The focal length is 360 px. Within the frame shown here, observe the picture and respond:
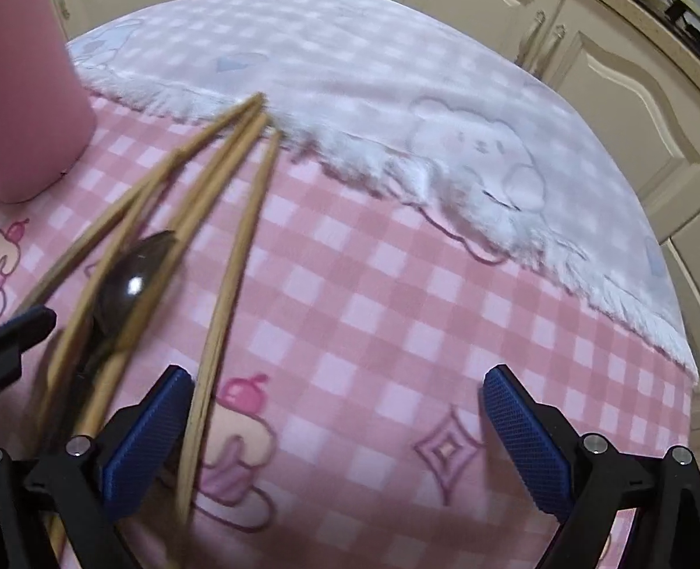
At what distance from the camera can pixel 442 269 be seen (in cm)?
14.0

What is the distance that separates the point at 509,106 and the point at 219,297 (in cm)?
19.9

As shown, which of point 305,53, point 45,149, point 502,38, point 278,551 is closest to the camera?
point 278,551

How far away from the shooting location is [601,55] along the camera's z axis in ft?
1.28

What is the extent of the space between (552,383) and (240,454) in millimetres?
120

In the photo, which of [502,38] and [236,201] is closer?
[236,201]

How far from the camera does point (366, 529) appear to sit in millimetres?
99

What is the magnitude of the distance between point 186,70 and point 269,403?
19.2cm

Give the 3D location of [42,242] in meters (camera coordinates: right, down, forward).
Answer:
(-0.144, -0.018, 0.122)

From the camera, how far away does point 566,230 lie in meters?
0.15

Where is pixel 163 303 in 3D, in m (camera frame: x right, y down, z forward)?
(-0.069, 0.007, 0.121)

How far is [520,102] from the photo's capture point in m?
0.20

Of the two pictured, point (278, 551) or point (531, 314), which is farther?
point (531, 314)

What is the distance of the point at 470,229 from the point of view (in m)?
0.14

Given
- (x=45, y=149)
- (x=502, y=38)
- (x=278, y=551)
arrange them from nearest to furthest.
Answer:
1. (x=278, y=551)
2. (x=45, y=149)
3. (x=502, y=38)

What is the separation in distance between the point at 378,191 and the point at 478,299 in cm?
6.2

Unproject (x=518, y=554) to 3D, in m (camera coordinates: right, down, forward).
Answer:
(0.064, 0.103, 0.096)

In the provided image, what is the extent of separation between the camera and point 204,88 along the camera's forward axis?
165 millimetres

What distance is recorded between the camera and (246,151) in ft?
0.49

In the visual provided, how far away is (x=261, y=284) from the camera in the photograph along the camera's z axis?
0.13 metres

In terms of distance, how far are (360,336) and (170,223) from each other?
0.09 meters

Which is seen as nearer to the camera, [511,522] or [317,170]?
[511,522]

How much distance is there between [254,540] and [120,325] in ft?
0.28
